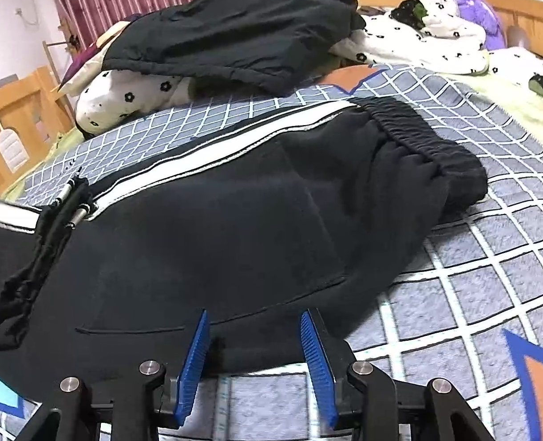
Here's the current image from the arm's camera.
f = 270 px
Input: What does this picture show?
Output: A gripper with two blue-tipped fingers faces a black garment with a white stripe, spread on a bed with a grey and white checked cover, with more fabric items piled behind it.
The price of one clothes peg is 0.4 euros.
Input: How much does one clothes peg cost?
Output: 0.4 euros
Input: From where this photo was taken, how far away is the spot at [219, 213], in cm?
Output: 18.6 cm.
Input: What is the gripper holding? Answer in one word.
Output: Nothing
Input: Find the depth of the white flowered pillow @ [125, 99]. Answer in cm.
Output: 55.4 cm.
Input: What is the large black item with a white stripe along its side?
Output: It is a piece of black clothing that looks like a pair of trousers or shorts.
